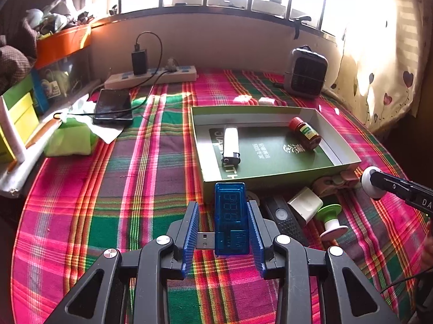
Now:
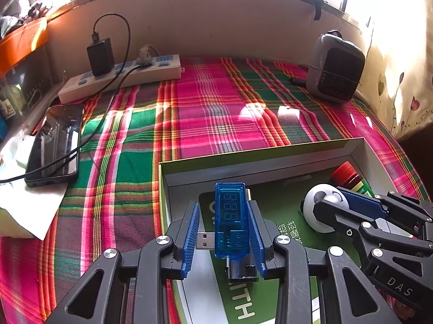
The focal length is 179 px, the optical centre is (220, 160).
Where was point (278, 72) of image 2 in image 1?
[265, 79]
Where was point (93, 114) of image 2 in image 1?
[136, 97]
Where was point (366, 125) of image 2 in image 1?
[333, 112]
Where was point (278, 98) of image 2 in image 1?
[261, 93]
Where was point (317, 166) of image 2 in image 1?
[280, 123]
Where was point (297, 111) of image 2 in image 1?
[273, 100]
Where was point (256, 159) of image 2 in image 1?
[239, 111]
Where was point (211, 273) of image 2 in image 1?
[214, 159]
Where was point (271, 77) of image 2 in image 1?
[259, 82]
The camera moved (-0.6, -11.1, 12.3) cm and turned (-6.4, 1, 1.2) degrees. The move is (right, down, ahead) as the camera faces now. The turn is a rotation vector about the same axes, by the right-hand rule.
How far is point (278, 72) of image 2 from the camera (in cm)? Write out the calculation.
Same point in image 1: (265, 79)
Lens distortion: too large to triangulate
Estimated depth ≈ 35.9 cm
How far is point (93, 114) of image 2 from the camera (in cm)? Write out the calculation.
Same point in image 1: (136, 97)
Lens distortion: too large to triangulate
Estimated depth ≈ 21.8 cm
